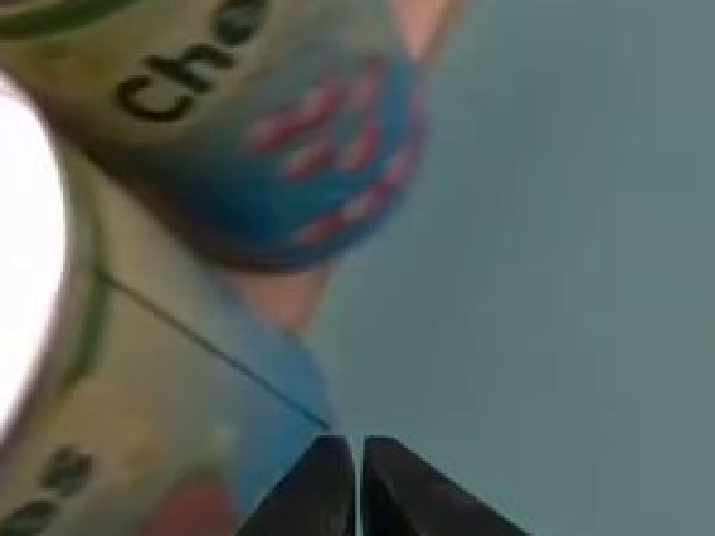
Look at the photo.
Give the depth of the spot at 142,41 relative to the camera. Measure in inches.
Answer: 4.3
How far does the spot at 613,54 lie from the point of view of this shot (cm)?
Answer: 35.0
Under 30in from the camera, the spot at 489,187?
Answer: yes
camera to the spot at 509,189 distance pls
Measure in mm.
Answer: 340
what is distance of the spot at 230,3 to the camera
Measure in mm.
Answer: 111
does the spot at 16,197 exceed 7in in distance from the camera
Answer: no
